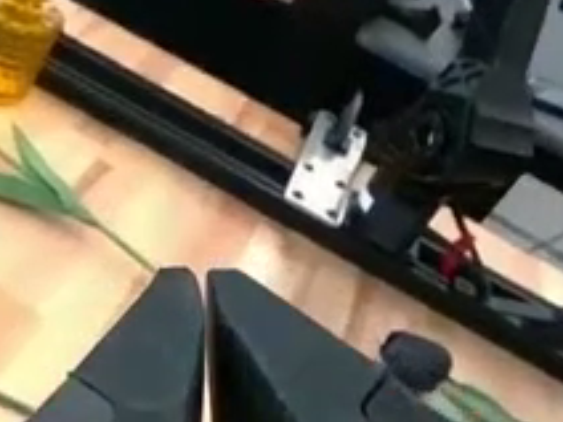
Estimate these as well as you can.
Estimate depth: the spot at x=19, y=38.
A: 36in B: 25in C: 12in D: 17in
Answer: B
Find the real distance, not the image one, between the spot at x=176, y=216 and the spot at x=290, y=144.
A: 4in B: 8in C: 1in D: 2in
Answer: B
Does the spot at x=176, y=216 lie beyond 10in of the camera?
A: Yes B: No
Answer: A
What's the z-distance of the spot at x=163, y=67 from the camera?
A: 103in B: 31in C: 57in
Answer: B
